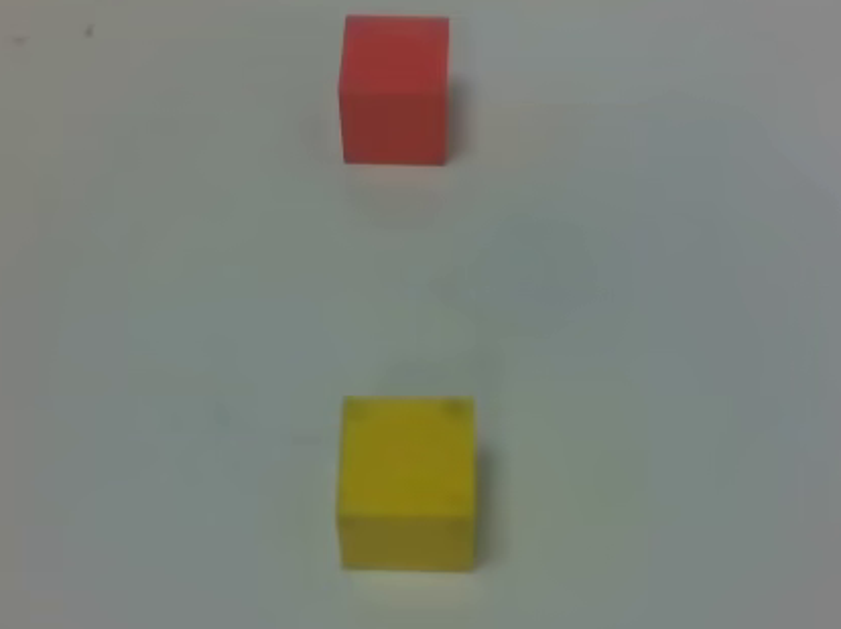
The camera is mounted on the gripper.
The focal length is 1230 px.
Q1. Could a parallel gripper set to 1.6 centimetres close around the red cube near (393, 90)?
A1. No.

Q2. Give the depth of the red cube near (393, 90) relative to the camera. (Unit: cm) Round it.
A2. Roughly 45 centimetres.

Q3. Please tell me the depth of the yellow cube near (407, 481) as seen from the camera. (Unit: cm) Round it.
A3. 35 centimetres from the camera.

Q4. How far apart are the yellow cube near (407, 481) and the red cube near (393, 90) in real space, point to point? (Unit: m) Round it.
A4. It comes to 0.16 metres.

